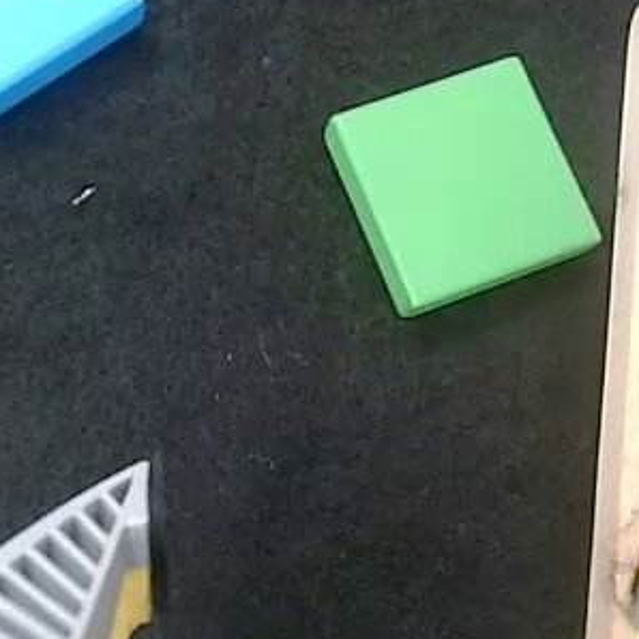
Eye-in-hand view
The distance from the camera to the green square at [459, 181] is 159 mm.
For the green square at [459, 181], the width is 35 mm.
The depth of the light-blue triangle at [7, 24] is 159 mm.
